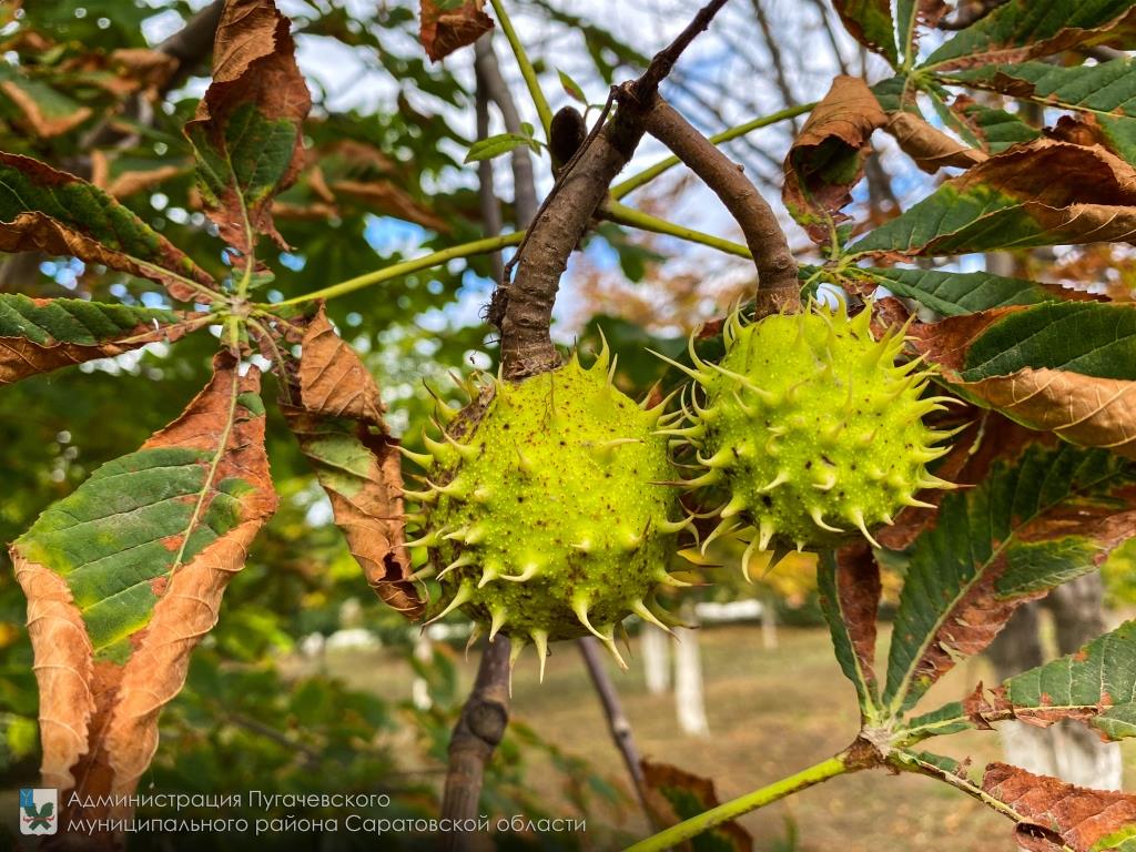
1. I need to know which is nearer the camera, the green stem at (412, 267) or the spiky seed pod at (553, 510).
spiky seed pod
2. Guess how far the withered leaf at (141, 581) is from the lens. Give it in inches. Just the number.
8.4
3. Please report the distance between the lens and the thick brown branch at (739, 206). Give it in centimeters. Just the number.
24.1
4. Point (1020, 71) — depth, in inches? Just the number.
11.1
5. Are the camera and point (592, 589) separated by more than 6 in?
Yes.
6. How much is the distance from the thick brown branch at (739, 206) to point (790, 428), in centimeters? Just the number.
4.8
